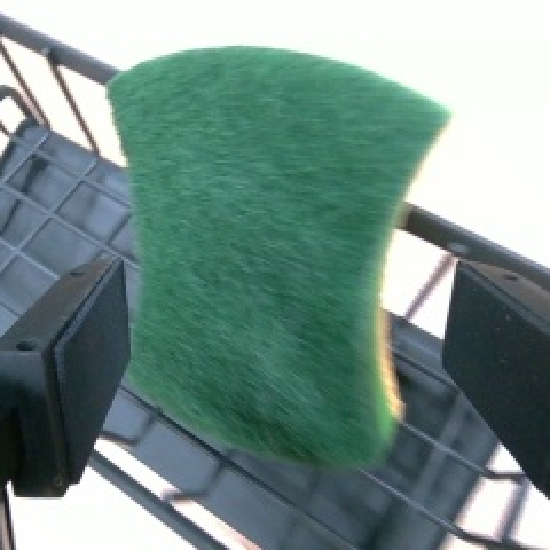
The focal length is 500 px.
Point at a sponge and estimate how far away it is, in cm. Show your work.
Position in the image: (266, 276)
Edges: (224, 441), (285, 52)
Size in pixels = sqrt((285 - 224)**2 + (441 - 52)**2) = 394 px
Physical size ~ 9.6 cm
Depth = focal length * physical size / size in pixels = 500 * 9.6 / 394 = 12.2 cm
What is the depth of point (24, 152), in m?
0.216
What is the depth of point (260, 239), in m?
0.110
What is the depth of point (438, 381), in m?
0.170
